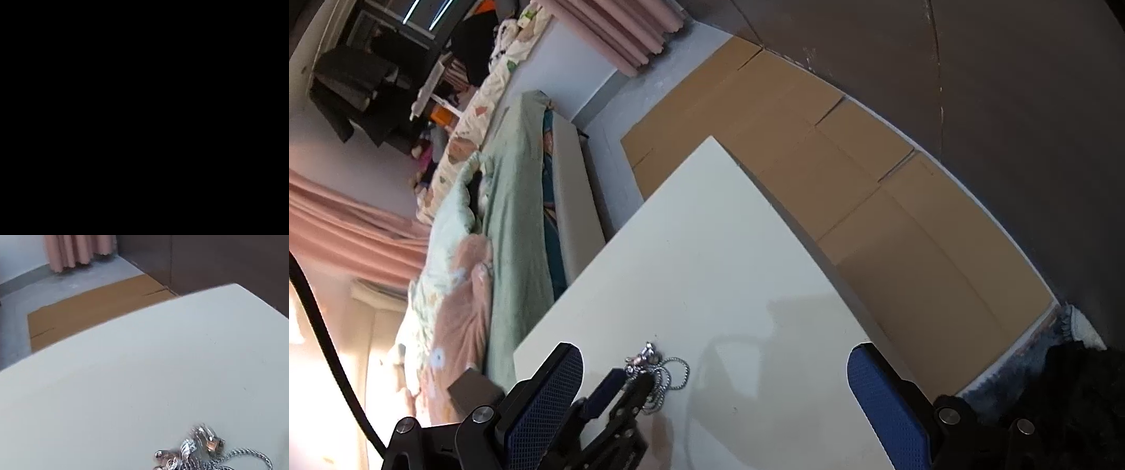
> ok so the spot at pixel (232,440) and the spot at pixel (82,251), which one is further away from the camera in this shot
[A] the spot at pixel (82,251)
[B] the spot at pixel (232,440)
A
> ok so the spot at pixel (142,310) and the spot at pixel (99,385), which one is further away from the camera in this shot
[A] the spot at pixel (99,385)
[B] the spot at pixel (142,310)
B
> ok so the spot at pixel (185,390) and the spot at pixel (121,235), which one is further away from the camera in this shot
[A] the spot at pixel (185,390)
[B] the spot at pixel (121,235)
B
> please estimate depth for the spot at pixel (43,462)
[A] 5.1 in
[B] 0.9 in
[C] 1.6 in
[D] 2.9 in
A
